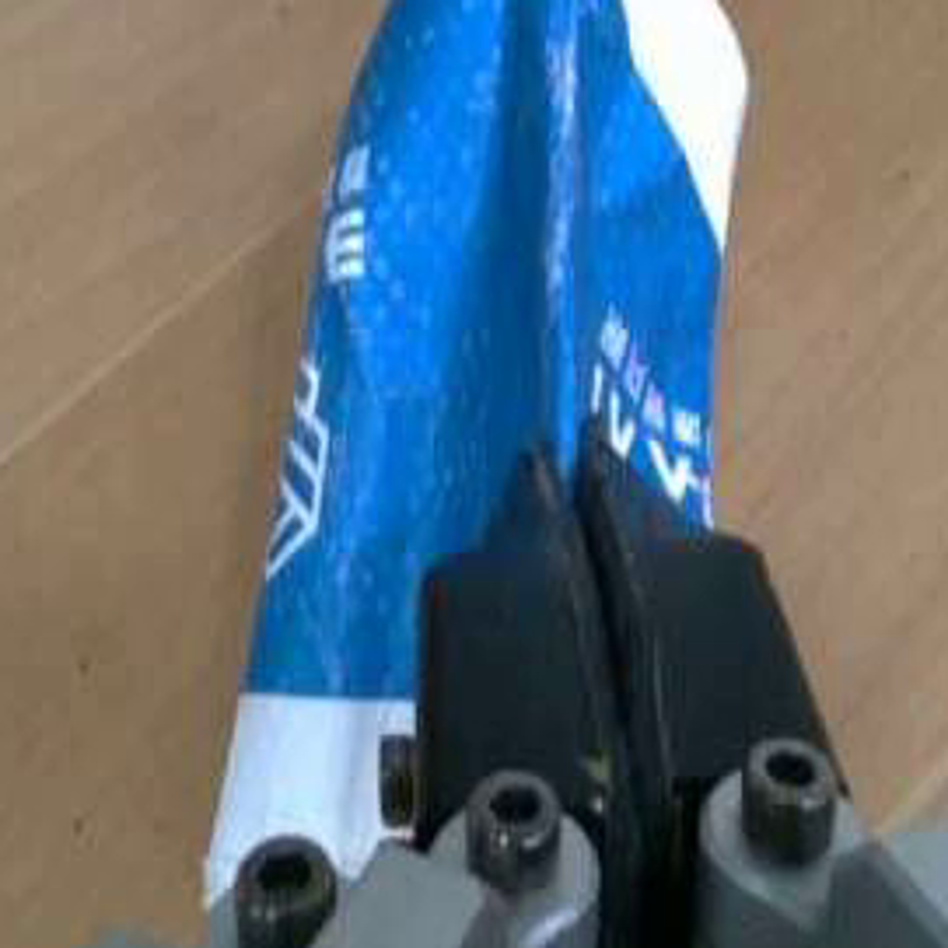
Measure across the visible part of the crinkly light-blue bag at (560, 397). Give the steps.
True span ≈ 6.0 cm
Endpoints: (305, 352), (708, 424)
Span in the image = √((708 - 305)² + (424 - 352)²) = 409 px
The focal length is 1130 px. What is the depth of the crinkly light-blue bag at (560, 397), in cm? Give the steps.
Distance = focal length · true span / span in the image = 1130 · 6.0 / 409 = 16.6 cm
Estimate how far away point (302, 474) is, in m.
0.167
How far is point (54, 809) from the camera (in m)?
0.184
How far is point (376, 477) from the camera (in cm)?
16.1
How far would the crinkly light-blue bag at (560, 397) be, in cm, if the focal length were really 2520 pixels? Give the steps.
Distance = focal length · true span / span in the image = 2520 · 6.0 / 409 = 37.0 cm
